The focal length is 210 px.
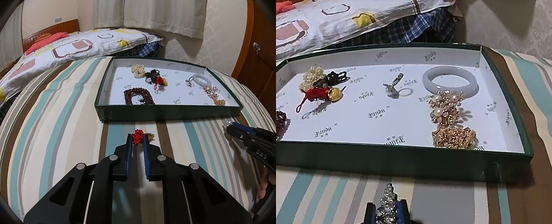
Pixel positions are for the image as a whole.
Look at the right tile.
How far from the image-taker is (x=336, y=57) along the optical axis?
1.033ft

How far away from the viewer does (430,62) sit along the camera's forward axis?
31.0cm

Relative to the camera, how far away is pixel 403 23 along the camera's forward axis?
0.797 m

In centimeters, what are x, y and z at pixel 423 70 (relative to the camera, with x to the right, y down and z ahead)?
(1.5, -6.0, 29.5)

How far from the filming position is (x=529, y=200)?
0.430ft

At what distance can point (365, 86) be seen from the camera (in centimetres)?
26.8

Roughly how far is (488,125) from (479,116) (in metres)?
0.015

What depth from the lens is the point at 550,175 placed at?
5.81 inches

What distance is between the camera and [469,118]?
0.208m

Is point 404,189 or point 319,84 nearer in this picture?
point 404,189

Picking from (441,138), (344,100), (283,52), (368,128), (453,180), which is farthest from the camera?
(283,52)

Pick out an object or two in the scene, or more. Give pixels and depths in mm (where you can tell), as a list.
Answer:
- green tray (357, 156): 141 mm
- gold brooches (453, 126)

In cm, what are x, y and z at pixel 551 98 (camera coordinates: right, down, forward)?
(19.1, -3.0, 24.5)

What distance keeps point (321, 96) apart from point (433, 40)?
2.601 ft

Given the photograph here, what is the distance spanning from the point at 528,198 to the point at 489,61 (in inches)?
6.90

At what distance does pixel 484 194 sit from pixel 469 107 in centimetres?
10.6

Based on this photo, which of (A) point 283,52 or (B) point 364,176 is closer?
(B) point 364,176

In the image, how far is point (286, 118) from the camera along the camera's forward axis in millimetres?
214
